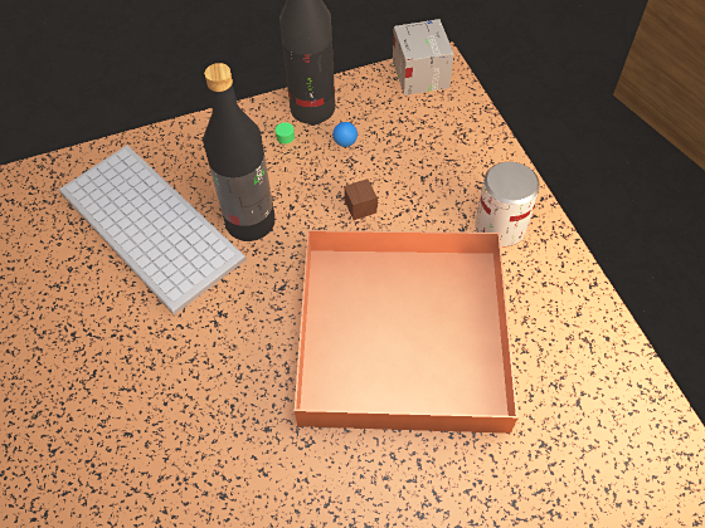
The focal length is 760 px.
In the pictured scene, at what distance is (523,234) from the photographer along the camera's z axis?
1.08 meters

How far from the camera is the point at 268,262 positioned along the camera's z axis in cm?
108.8

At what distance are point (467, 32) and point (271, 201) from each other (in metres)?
1.80

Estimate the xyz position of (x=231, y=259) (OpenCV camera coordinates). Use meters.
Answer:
(-0.174, -0.006, 1.075)

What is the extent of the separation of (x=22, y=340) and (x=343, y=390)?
17.66 inches

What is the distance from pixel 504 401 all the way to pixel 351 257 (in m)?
0.29

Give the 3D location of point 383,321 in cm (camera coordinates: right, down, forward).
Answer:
(4.1, 7.7, 103.1)

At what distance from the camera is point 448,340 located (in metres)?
1.01

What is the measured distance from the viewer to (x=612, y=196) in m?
2.25

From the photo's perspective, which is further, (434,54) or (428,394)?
(434,54)

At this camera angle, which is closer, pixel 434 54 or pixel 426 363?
pixel 426 363

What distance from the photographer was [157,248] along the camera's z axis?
3.568 feet

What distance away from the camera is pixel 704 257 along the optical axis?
2.13 m

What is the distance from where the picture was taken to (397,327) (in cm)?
102.6

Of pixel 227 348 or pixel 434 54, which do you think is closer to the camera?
pixel 227 348

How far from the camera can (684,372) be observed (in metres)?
1.95

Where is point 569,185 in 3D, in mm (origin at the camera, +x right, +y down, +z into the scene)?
(647, -236, 2277)

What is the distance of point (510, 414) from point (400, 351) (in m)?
0.16

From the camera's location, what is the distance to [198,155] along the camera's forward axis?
3.934ft

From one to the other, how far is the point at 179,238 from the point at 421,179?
0.38 metres

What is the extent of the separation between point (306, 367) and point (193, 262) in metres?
0.23
